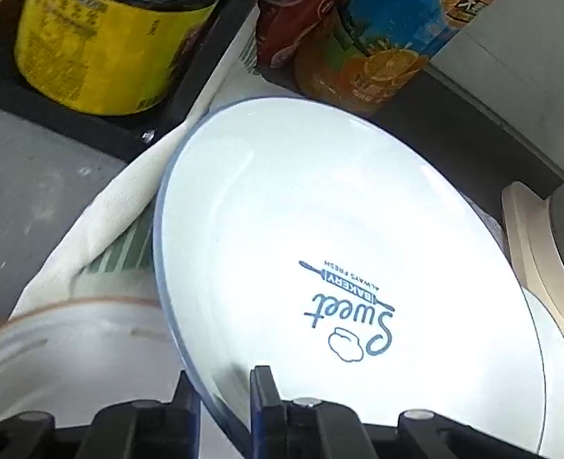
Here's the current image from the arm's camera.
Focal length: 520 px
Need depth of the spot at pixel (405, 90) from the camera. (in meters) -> 0.438
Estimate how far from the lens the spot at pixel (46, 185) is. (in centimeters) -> 24.9
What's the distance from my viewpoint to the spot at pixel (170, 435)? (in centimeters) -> 9.9
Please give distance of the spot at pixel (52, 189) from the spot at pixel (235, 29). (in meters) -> 0.128
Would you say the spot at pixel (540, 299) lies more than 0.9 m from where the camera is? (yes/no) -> no
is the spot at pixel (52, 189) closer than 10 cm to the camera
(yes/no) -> no
